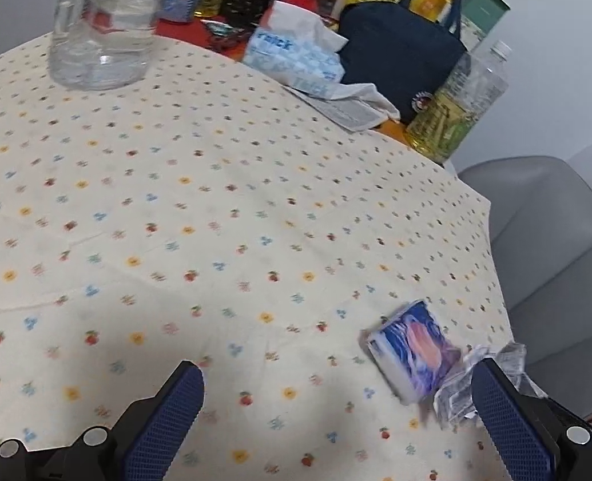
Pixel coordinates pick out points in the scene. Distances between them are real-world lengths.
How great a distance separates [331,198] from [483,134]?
31.79 inches

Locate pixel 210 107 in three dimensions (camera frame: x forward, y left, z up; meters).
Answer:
(0.345, 0.091, 0.139)

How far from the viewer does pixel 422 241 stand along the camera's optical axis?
34.5cm

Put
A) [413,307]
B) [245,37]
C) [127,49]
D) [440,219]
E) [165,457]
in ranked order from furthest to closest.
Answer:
[245,37], [440,219], [127,49], [413,307], [165,457]

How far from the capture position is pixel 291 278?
0.24m

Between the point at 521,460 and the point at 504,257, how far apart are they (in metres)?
0.57

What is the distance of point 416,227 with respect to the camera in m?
0.36

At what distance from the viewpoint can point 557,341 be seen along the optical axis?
0.44 meters

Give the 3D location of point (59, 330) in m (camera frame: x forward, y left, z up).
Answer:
(0.148, 0.124, -0.043)

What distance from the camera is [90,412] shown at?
0.13m

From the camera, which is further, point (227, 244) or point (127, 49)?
point (127, 49)

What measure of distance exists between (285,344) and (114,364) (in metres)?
0.10

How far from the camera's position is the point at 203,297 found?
0.20m

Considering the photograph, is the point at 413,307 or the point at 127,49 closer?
the point at 413,307

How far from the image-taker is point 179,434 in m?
0.09

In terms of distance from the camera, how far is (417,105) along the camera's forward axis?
1.772ft

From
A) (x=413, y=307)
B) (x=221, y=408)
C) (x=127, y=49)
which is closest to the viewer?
(x=221, y=408)

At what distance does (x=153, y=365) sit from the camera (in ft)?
0.53

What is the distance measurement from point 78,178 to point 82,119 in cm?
8.0

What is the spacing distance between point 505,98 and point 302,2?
0.66 m

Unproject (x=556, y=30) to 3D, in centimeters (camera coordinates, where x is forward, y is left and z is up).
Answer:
(62.1, -66.7, 59.1)

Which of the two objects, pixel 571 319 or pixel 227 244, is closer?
pixel 227 244

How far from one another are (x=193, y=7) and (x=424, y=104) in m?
0.44
